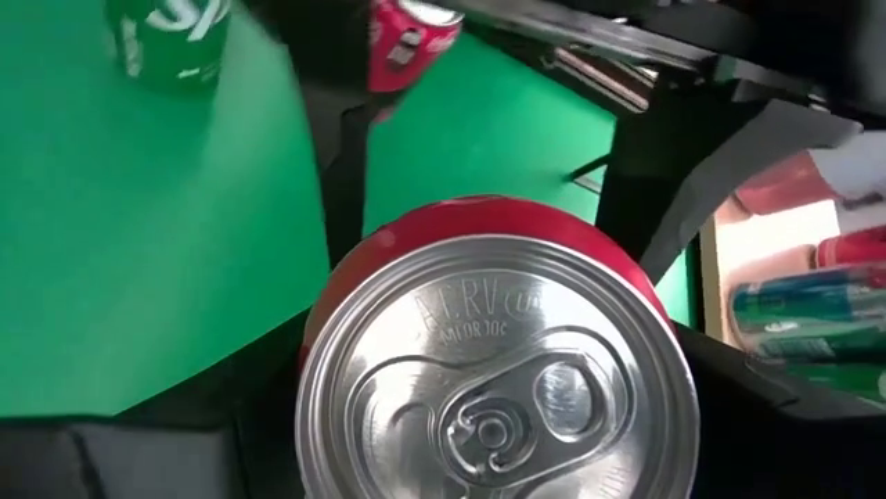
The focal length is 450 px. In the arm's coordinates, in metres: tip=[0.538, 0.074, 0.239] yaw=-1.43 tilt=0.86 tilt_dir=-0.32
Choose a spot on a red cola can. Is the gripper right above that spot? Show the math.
Red cola can: pixel (496, 380)
Going straight down, the gripper lands at: (483, 321)
Error right in the picture ≈ -0.021 m (measured in the arm's xy plane; from this camera angle, the point appears right of the landing spot)
Error up in the picture ≈ -0.018 m
Picture right, in the arm's axes = (cos(yaw), sin(yaw)) = (cos(-1.43), sin(-1.43)) = (0.140, -0.990)
Picture up, in the arm's axes = (-sin(yaw), cos(yaw)) = (0.990, 0.140)
Move = error right × picture right + error up × picture up = -0.021 × (0.140, -0.990) + (-0.018) × (0.990, 0.140) = (-0.021, 0.018) m
Target = tip + move = (0.538, 0.074) + (-0.021, 0.018) = (0.517, 0.092) m
Distance to move = √((-0.021)² + 0.018²) = 0.028 m
Lined up (within 0.02 m)? 0.028 ≥ 0.02, so no
